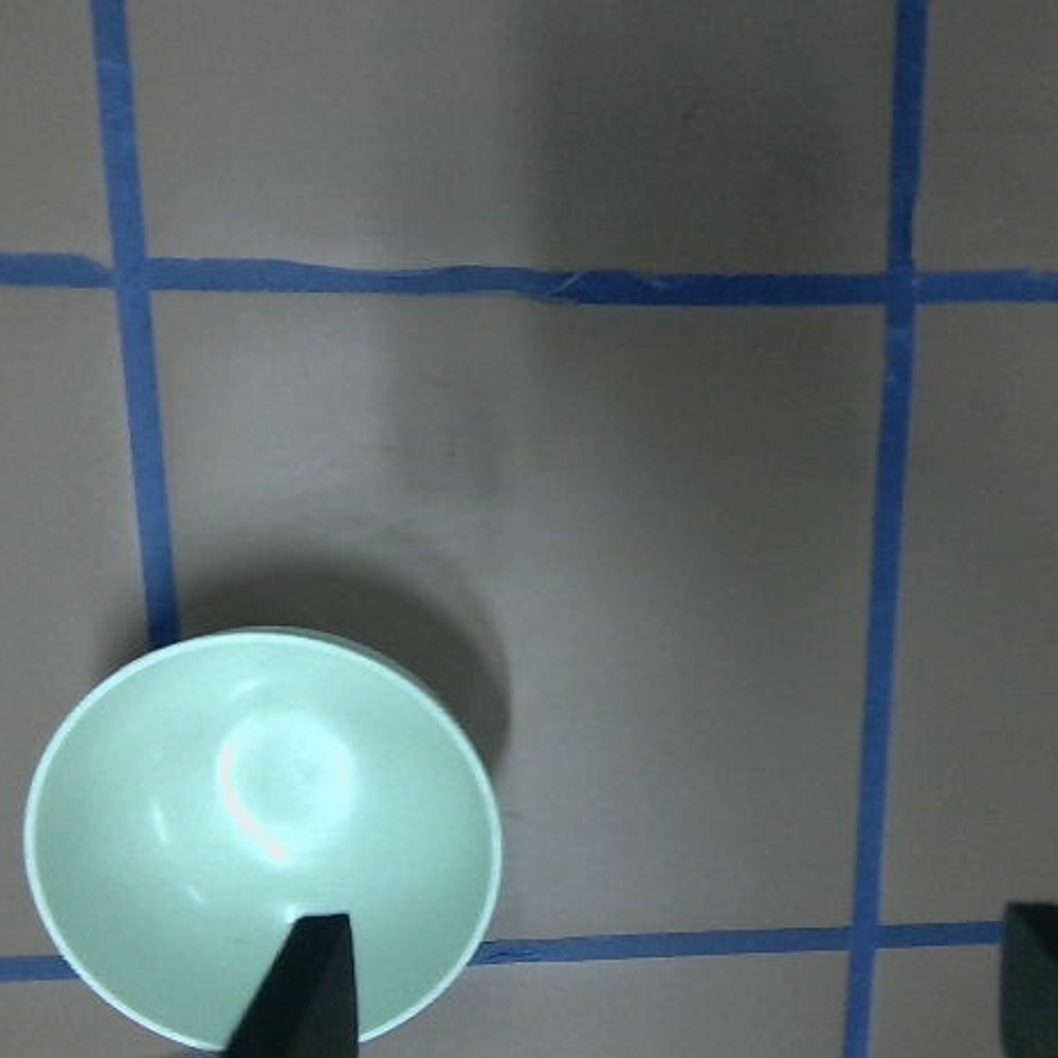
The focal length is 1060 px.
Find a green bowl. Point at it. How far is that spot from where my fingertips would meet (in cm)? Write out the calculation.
Where the fingertips would meet: at (671, 932), depth ≈ 16.0 cm
Green bowl: at (245, 782), depth ≈ 35.4 cm
Ahead = object depth - fingertip depth = 35.4 - 16.0 = 19.4 cm
Right of the fingertips ≈ -12.7 cm
Down from the fingertips ≈ 1.9 cm
Distance = sqrt(ahead^2 + right^2 + down^2) = sqrt(19.4^2 + (-12.7)^2 + 1.9^2) = 23.3 cm
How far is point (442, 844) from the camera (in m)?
0.344
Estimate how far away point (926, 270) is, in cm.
34.4
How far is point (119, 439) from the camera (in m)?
0.333
